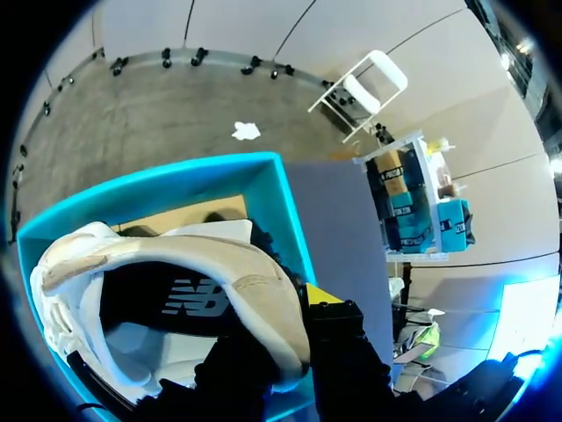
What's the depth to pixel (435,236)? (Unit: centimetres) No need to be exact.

~85 centimetres

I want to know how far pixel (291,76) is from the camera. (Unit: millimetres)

~1443 millimetres

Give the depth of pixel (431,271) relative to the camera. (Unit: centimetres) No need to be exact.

~141 centimetres

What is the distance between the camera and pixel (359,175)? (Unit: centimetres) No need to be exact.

~44 centimetres

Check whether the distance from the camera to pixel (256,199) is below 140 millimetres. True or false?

False

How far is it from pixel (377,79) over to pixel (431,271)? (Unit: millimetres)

~1984 millimetres

